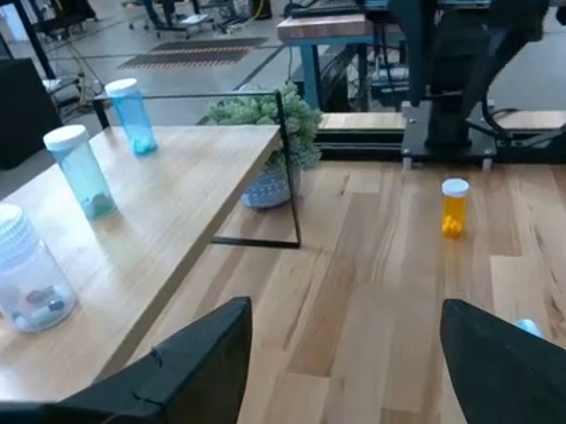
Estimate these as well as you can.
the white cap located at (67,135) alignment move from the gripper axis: Left 0.18 m, up 0.03 m.
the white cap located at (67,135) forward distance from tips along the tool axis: 0.20 m.
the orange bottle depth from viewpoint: 0.45 m.
